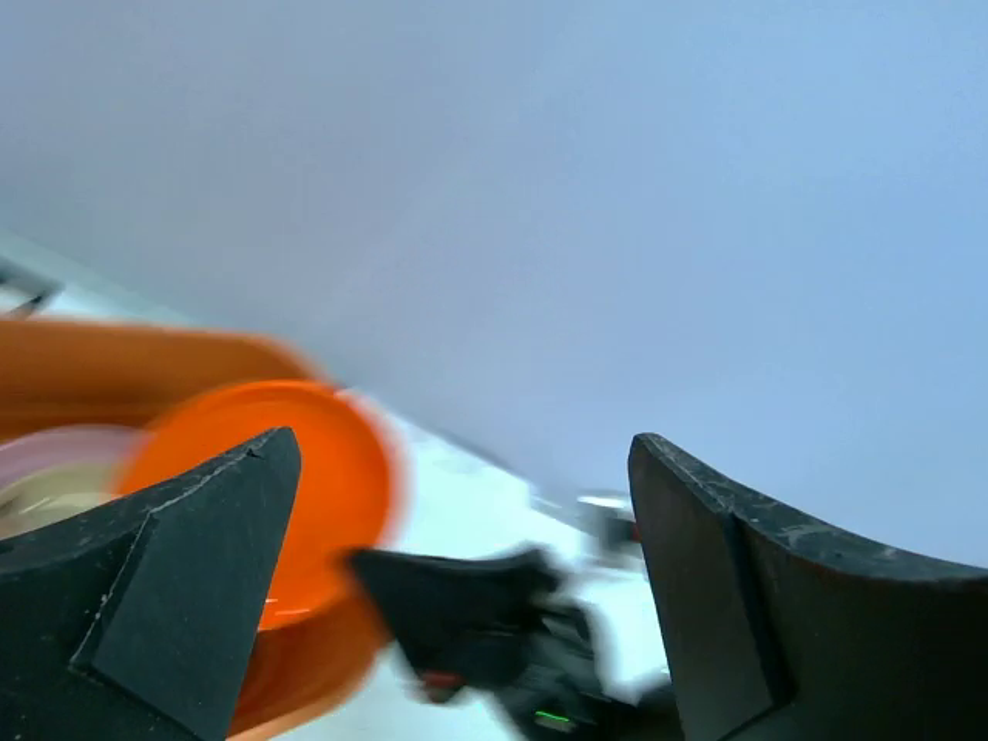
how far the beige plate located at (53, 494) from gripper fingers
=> The Euclidean distance from the gripper fingertips to the beige plate is 38.9 centimeters.
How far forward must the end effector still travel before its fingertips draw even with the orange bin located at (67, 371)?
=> To be level with the orange bin, the gripper must still advance 18.7 centimeters.
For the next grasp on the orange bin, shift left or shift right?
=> To center on the orange bin, the arm must translate left.
